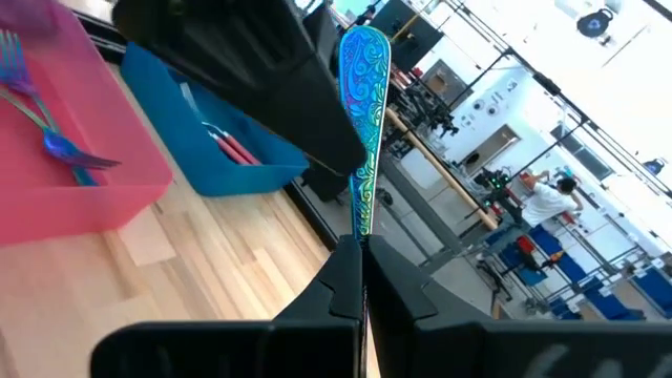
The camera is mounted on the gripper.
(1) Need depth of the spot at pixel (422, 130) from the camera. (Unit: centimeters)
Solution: 295.6cm
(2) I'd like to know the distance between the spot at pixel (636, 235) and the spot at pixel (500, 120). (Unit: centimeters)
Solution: 209.7cm
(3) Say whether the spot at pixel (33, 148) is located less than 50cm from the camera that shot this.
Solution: yes
